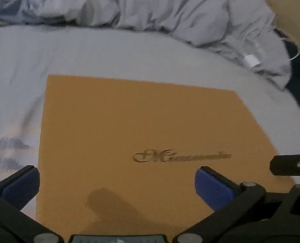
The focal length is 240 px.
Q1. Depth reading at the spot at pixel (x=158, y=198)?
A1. Roughly 7.9 in.

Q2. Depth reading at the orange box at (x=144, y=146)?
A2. Close to 9.5 in.

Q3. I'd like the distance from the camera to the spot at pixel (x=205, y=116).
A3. About 12.2 in.

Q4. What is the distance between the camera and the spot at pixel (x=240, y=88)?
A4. The camera is 27.7 in from the spot at pixel (x=240, y=88).

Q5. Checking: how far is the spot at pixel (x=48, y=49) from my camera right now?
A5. Roughly 22.7 in.

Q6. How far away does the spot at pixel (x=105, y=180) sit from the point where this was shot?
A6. About 7.8 in from the camera.

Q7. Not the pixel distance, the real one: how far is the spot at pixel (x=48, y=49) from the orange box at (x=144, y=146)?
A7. Around 18.8 in, point to point.

